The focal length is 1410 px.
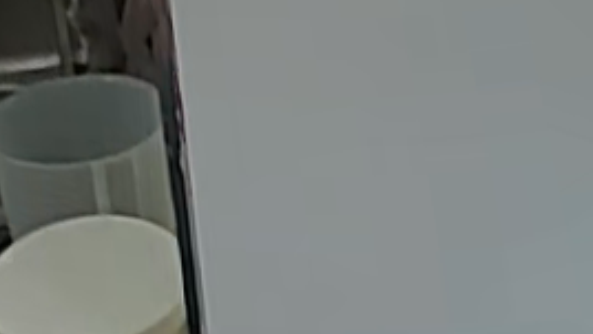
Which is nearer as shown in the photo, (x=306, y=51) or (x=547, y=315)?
(x=306, y=51)

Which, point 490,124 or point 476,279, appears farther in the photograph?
point 476,279

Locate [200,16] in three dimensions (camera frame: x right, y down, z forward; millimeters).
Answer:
(-60, -94, 890)

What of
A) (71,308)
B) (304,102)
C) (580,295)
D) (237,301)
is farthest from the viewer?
(237,301)

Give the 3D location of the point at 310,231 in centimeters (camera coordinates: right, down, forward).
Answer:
(1.1, 5.0, 110.2)

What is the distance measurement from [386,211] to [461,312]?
0.444ft

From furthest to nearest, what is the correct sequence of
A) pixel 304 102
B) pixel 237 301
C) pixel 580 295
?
pixel 237 301 → pixel 580 295 → pixel 304 102

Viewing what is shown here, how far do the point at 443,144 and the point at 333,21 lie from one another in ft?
0.530

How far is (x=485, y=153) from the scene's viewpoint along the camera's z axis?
3.159 ft

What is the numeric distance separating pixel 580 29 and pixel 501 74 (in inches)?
3.18

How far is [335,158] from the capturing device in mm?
1005

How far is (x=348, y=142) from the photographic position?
98.4 cm

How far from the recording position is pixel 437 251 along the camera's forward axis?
3.583 feet

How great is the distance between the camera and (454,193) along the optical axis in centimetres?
101.8

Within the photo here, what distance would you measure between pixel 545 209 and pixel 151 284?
12.15 inches

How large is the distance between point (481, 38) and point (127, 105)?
30.8 centimetres

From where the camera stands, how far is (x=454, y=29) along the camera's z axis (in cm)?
81.8

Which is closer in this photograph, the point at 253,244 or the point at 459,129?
the point at 459,129

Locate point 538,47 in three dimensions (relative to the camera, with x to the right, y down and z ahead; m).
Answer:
(0.143, -0.070, 0.825)

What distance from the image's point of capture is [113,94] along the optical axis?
3.390 feet

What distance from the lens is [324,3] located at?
32.35 inches

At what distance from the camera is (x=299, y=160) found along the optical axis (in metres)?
1.023

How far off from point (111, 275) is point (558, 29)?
0.310 metres
